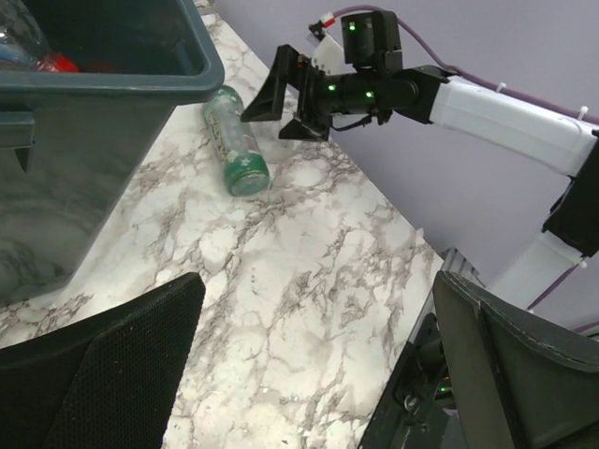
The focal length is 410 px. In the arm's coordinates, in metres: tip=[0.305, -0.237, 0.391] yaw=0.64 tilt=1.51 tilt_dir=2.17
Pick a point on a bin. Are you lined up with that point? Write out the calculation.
Bin: pixel (48, 135)
Spot straight below the gripper: (114, 432)
Offset right in the image ≈ -0.108 m
Offset up in the image ≈ 0.078 m
Image right, in the arm's axes = (cos(yaw), sin(yaw)) = (cos(0.64), sin(0.64)) = (0.802, 0.597)
Image up, in the arm's axes = (-sin(yaw), cos(yaw)) = (-0.597, 0.802)
Move = offset right × image right + offset up × image up = -0.108 × (0.802, 0.597) + 0.078 × (-0.597, 0.802) = (-0.133, -0.002) m
Goal = tip + move = (0.305, -0.237) + (-0.133, -0.002) = (0.172, -0.239) m
Length of the move = √((-0.133)² + (-0.002)²) = 0.133 m
Lined up (within 0.02 m)? 0.133 ≥ 0.02, so no
